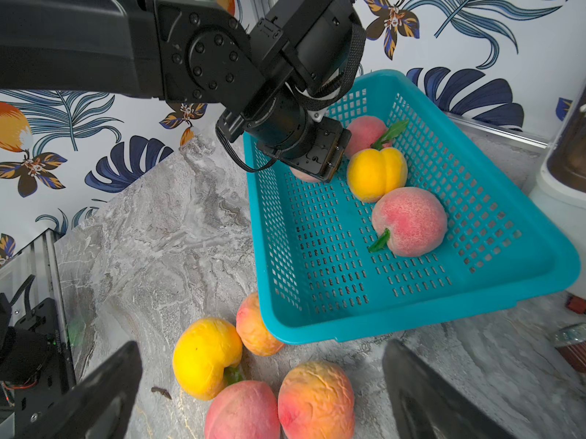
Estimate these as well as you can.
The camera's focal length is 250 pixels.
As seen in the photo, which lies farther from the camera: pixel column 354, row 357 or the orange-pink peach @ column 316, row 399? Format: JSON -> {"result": "pixel column 354, row 357"}
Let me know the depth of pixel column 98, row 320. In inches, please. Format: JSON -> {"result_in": 14.8}
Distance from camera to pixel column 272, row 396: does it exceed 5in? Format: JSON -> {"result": true}
